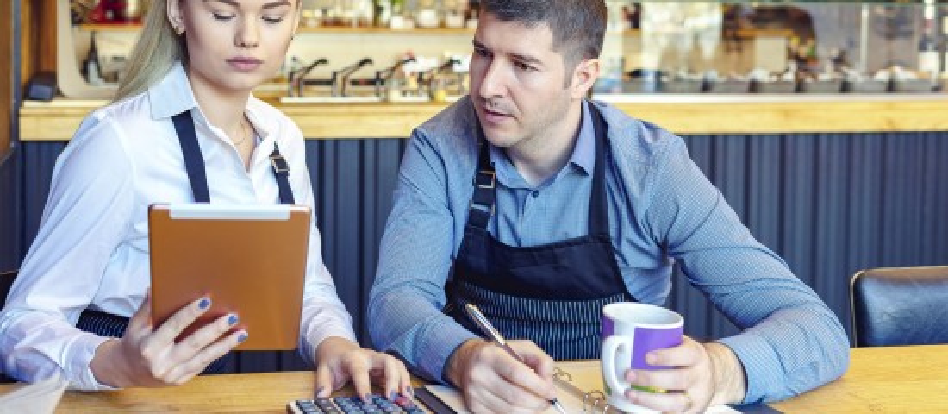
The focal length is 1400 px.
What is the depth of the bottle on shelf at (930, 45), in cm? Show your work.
Edge pixels: (934, 0), (934, 81)
Actual size ≈ 30.3 cm
Size in the image = 81 − 0 = 81 px
Distance = focal length × actual size / size in the image = 1400 × 30.3 / 81 = 523.7 cm
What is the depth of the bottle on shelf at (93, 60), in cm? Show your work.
Edge pixels: (90, 32), (100, 83)
Actual size ≈ 18.8 cm
Size in the image = √((100 − 90)² + (83 − 32)²) = 52 px
Distance = focal length × actual size / size in the image = 1400 × 18.8 / 52 = 506.2 cm
